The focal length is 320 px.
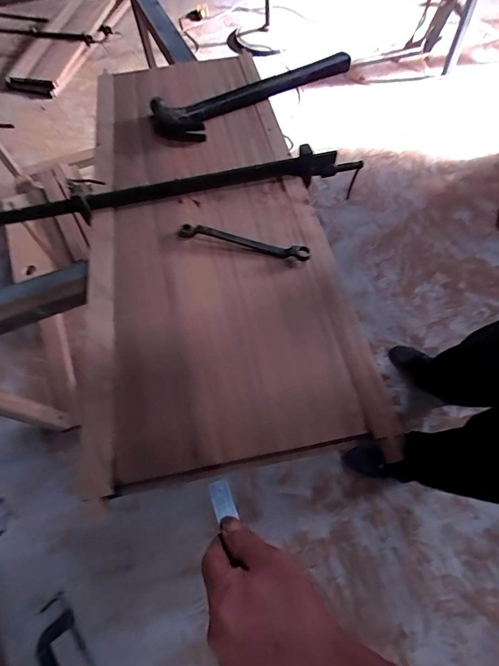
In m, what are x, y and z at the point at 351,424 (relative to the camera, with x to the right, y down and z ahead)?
(0.113, 0.101, 0.356)

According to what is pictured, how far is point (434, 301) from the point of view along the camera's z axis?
4.156ft

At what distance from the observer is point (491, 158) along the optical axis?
1537mm

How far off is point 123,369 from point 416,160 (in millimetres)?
1732

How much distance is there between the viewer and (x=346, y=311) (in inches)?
16.83

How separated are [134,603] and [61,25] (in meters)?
2.783

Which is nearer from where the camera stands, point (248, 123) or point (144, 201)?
point (144, 201)

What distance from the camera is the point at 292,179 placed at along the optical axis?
53.5 centimetres

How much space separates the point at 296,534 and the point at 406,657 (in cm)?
37.5

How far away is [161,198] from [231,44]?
2166mm

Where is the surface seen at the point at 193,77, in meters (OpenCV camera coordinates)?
(-0.119, -0.537, 0.681)

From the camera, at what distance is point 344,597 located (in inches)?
35.81

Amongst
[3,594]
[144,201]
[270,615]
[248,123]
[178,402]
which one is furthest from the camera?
[3,594]

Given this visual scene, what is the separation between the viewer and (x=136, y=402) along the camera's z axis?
1.247ft

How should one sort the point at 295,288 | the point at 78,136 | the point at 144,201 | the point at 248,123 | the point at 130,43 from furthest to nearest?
the point at 130,43 > the point at 78,136 > the point at 248,123 > the point at 144,201 > the point at 295,288

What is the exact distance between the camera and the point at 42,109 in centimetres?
167.1

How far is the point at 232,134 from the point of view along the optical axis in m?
0.603

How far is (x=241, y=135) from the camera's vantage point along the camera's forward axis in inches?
23.70

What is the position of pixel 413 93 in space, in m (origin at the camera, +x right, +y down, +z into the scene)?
(0.890, -1.301, 1.755)

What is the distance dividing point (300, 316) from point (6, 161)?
56.46 inches

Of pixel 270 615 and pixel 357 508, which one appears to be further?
pixel 357 508

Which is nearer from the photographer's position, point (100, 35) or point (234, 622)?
point (234, 622)

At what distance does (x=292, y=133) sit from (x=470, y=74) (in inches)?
40.54
